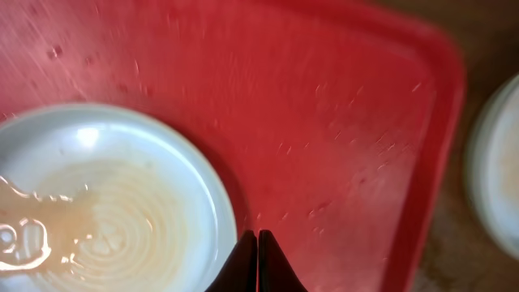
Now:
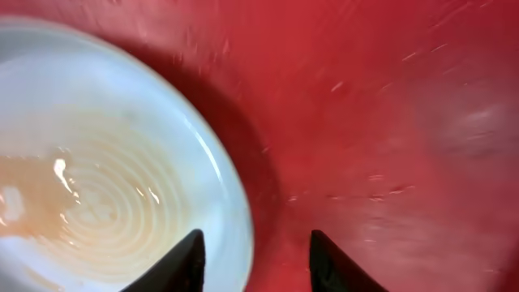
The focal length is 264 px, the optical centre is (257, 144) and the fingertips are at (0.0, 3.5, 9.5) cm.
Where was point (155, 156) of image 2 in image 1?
[162, 190]
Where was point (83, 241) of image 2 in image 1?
[90, 270]
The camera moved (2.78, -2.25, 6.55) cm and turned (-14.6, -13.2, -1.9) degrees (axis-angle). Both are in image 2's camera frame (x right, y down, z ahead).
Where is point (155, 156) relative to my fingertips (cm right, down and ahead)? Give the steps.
In image 1: (162, 190)
Lens distortion: small
Corrected for the turn = (162, 190) rotated by (14.6, 13.2, 1.9) degrees = (227, 119)
Parallax in x = 227 − 155 = 72 px
Pixels from centre = 227 − 257 = -30 px
Depth = (focal length × move right − pixels from centre × move ahead) ÷ parallax = (264 × 2.78 − (-30) × 6.55) ÷ 72 = (733.92 − (-196.5)) ÷ 72 = 930.42 ÷ 72 = 12.9 cm
Right of the camera = (x − centre x) × depth ÷ focal length = (155 − 257) × 12.9 ÷ 264 = -5.0 cm
Down from the camera = (y − centre y) × depth ÷ focal length = (156 − 144) × 12.9 ÷ 264 = 0.6 cm
From the fingertips = (right, down, depth) − fingertips = (-5.0, 0.6, 12.9) − (0.0, 3.5, 9.5) = (-5.0, -2.9, 3.4) cm
Between the fingers? no
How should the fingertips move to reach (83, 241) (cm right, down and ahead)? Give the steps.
In image 1: (90, 270)
Lens distortion: small
Corrected for the turn = (90, 270) rotated by (14.6, 13.2, 1.9) degrees = (172, 183)
Parallax in x = 172 − 83 = 89 px
Pixels from centre = 172 − 257 = -85 px
Depth = (focal length × move right − pixels from centre × move ahead) ÷ parallax = (264 × 2.78 − (-85) × 6.55) ÷ 89 = (733.92 − (-556.75)) ÷ 89 = 1290.67 ÷ 89 = 14.5 cm
Right of the camera ≈ -9.7 cm
Down from the camera ≈ 5.4 cm
From the fingertips = (right, down, depth) − fingertips = (-9.7, 5.4, 14.5) − (0.0, 3.5, 9.5) = (-9.7, 1.9, 5.0) cm
Between the fingers? no
